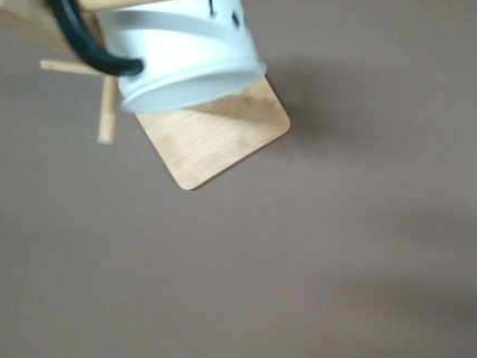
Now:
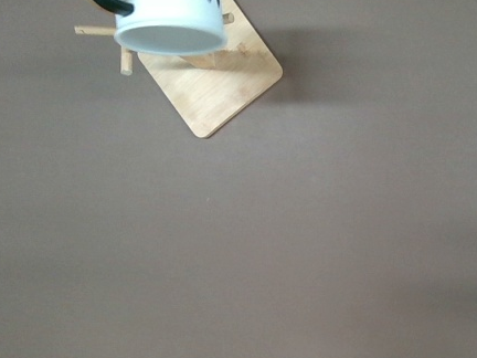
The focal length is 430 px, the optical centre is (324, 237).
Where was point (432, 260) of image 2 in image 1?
[437, 351]
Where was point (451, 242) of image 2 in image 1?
[460, 334]
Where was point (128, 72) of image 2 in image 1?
[108, 141]
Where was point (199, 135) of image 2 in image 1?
[184, 186]
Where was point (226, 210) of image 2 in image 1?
[208, 274]
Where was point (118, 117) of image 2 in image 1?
[87, 153]
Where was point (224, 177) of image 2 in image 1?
[209, 236]
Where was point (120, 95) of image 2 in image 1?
[92, 128]
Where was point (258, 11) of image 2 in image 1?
[268, 52]
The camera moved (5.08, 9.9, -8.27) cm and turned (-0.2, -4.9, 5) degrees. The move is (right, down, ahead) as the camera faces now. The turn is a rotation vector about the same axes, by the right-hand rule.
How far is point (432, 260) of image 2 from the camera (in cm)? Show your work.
In image 1: (437, 351)
Lens distortion: small
With the camera's turn undone = (437, 351) rotated by (0.2, 4.9, -5) degrees = (487, 340)
Disparity in y = 340 - 260 = 80 px
Pixels from centre = 340 - 237 = 103 px
Depth = (focal length × move down - pixels from centre × move ahead) / disparity = (430 × 9.9 - 103 × (-8.27)) / 80 = (4257 - (-851.81)) / 80 = 5108.81 / 80 = 63.9 cm
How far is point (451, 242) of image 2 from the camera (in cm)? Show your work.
In image 1: (460, 334)
Lens distortion: small
With the camera's turn undone = (460, 334) rotated by (0.2, 4.9, -5) degrees = (510, 321)
Disparity in y = 321 - 242 = 79 px
Pixels from centre = 321 - 237 = 84 px
Depth = (focal length × move down - pixels from centre × move ahead) / disparity = (430 × 9.9 - 84 × (-8.27)) / 79 = (4257 - (-694.68)) / 79 = 4951.68 / 79 = 62.7 cm
